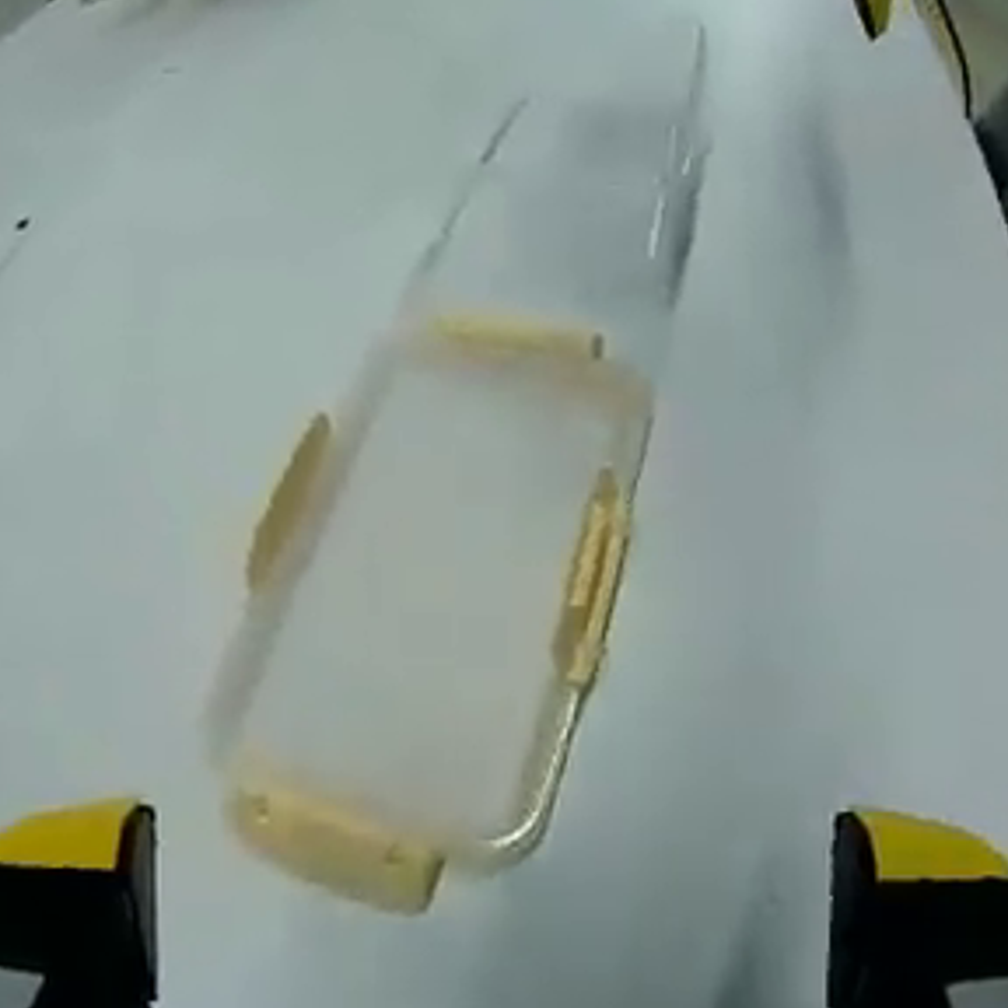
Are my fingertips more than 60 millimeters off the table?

yep

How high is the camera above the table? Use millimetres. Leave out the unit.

211

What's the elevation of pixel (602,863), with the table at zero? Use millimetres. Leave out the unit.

0

